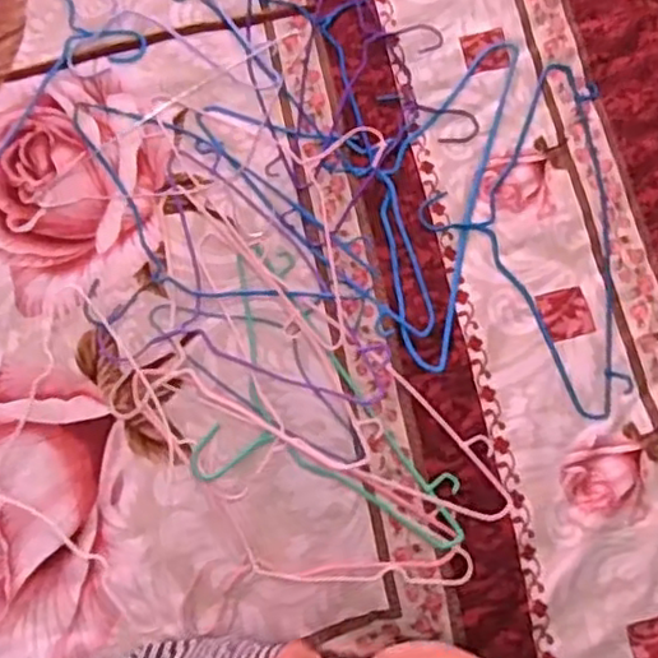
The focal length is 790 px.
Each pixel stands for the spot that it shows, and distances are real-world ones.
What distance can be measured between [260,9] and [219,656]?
742 millimetres

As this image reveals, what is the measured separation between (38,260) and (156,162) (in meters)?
0.181

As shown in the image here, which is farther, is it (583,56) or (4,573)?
(583,56)

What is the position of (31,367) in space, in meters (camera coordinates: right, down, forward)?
(-0.335, 0.040, 0.903)

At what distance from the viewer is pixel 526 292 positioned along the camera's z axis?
3.043 feet

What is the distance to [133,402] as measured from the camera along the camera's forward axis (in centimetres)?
89.4

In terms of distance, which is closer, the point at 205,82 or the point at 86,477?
the point at 86,477

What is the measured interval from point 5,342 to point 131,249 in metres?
0.174

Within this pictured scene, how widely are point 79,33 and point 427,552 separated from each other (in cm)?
75.1

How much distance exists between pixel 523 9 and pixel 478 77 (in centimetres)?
12.1

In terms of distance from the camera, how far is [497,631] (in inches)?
34.76

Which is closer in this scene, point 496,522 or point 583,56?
point 496,522

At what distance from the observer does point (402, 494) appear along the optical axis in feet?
2.942

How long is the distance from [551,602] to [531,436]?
0.165m

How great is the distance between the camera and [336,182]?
3.122ft

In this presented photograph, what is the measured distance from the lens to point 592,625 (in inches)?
34.51

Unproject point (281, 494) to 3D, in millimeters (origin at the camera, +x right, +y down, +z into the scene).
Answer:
(-52, 171, 889)

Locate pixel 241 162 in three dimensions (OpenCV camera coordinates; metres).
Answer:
(-0.108, -0.206, 0.953)

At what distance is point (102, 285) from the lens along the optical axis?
0.912 meters

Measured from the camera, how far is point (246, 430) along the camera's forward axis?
879mm

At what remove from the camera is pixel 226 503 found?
0.874 m
